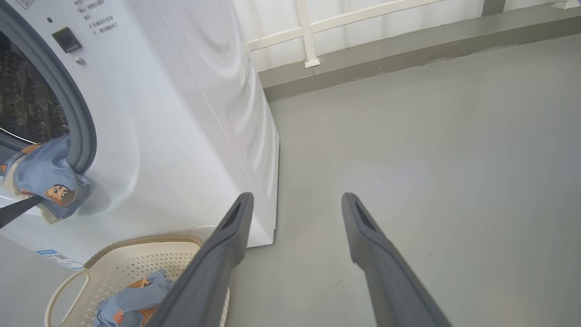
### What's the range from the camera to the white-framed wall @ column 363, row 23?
40.5 inches

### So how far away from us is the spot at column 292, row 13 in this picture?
36.5 inches

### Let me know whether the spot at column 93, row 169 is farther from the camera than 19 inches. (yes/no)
no

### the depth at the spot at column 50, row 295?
21.7 inches

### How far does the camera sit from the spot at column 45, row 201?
13.1 inches

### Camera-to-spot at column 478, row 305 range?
12.7 inches

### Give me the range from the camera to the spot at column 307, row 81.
38.4 inches

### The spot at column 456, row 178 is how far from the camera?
19.3 inches

